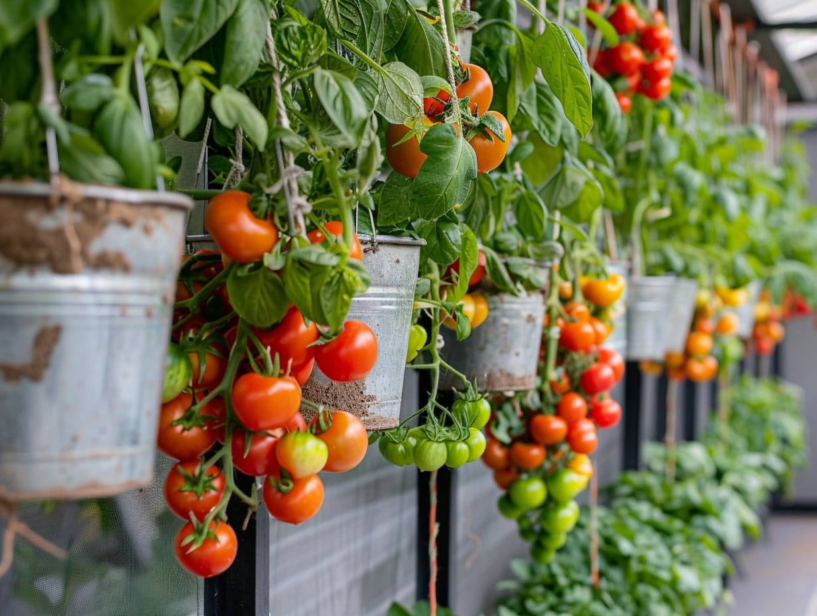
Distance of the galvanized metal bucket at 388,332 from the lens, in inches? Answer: around 52.2 inches
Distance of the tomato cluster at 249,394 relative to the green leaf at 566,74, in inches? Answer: around 19.0 inches
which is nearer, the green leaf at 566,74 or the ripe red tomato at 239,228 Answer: the ripe red tomato
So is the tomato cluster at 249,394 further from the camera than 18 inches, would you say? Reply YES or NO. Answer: YES
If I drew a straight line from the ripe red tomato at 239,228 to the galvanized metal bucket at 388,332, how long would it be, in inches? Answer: around 10.6 inches
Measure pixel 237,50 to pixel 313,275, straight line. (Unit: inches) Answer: around 7.6 inches
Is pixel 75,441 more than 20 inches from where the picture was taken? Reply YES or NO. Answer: YES
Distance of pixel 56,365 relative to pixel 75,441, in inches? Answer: around 2.3 inches
